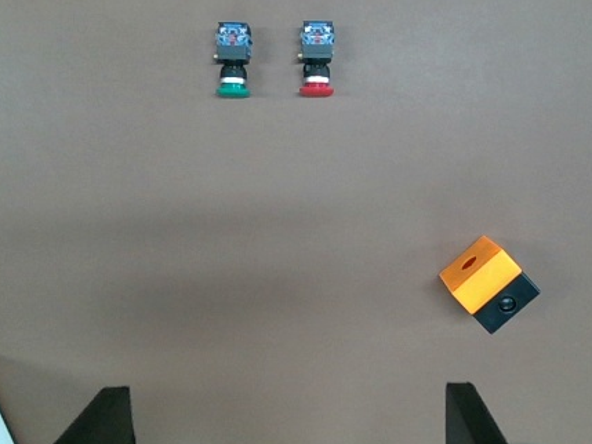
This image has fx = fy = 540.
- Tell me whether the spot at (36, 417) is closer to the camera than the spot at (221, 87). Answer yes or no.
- No.
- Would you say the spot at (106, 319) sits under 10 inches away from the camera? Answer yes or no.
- No.
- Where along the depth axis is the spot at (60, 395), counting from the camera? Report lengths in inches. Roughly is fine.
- 28 inches.
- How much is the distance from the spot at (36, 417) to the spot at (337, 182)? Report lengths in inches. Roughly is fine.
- 19 inches.
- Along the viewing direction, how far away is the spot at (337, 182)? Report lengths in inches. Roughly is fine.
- 25 inches.
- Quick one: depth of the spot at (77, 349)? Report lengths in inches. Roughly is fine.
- 27 inches.
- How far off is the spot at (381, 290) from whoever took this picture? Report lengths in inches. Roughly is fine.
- 25 inches.
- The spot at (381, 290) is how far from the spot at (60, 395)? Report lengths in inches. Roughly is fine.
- 17 inches.
